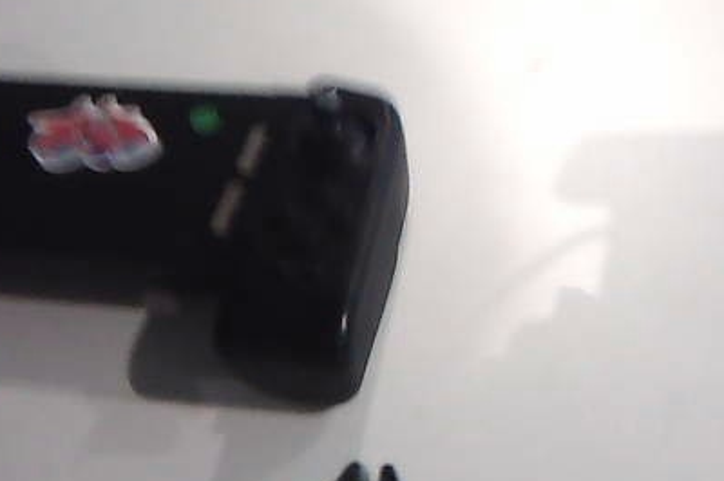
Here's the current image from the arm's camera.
> Robot, how far forward along the tool axis is the remote control @ (261, 203) from your fingertips (millimeters)? Just the number.
144
> From this vantage point, how far off is the green light @ (205, 118) (millimeters)? Just the number.
285
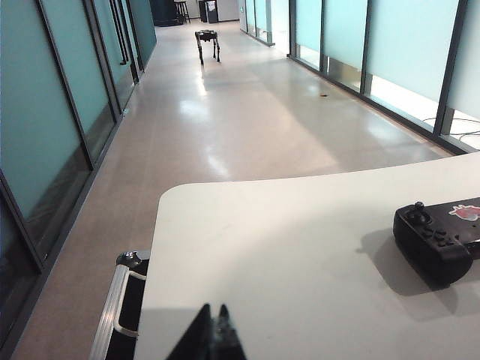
> Robot, how far forward along the tool axis is the remote control @ (437, 236) from your fingertips (millimeters)? Just the number.
250
